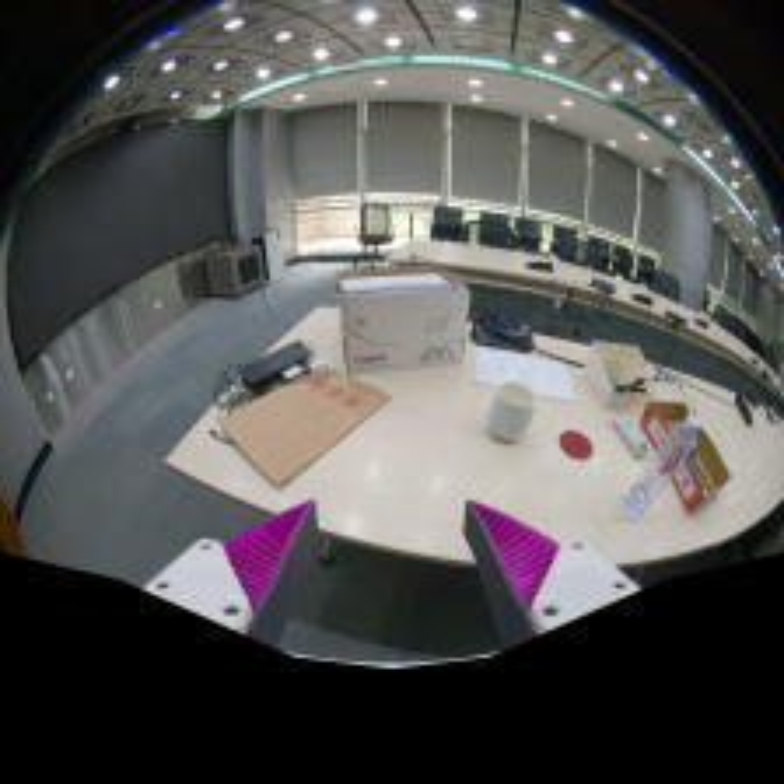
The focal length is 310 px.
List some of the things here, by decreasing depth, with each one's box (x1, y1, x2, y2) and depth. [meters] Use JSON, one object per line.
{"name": "black office chair", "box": [357, 203, 396, 256], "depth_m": 4.601}
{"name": "black office chair", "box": [430, 206, 462, 242], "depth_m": 4.286}
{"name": "black office chair", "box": [514, 217, 542, 252], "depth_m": 4.244}
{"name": "black office chair", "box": [612, 245, 634, 280], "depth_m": 4.223}
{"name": "black office chair", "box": [480, 220, 518, 248], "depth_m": 4.113}
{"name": "black office chair", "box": [553, 228, 581, 266], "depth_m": 4.078}
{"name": "black office chair", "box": [588, 238, 609, 273], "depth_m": 4.076}
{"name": "white paper sheet", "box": [343, 273, 455, 294], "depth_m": 0.823}
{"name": "white paper sheet", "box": [476, 346, 574, 402], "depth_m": 0.796}
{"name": "black power adapter", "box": [238, 343, 312, 392], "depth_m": 0.739}
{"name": "small open box", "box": [584, 340, 651, 406], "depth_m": 0.734}
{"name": "white cardboard box", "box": [336, 266, 469, 374], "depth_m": 0.723}
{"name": "red round coaster", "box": [560, 430, 592, 462], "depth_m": 0.590}
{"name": "white mug", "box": [486, 382, 536, 444], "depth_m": 0.553}

